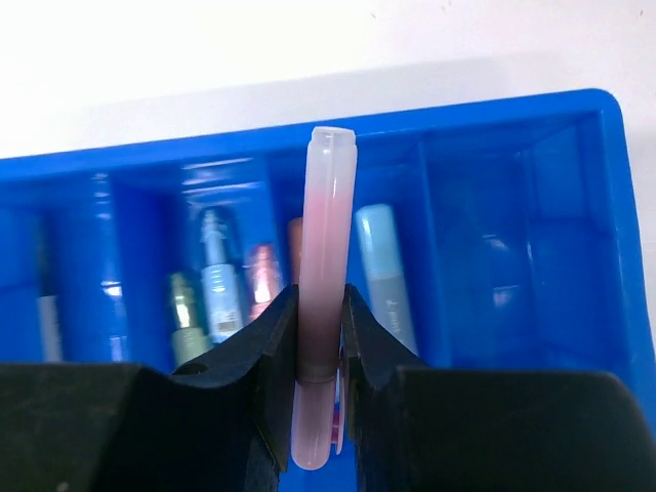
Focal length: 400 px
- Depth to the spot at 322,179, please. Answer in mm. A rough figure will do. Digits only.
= 111
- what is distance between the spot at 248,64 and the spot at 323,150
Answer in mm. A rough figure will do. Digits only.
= 193
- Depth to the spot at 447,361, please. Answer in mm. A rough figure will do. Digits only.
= 214
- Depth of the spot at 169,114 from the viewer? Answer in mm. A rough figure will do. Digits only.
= 268
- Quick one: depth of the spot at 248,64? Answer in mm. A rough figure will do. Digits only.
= 269
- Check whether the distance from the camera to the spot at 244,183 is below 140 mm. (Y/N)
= N
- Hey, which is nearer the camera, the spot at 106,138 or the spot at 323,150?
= spot at 323,150
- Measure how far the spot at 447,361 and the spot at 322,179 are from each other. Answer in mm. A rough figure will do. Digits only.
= 145
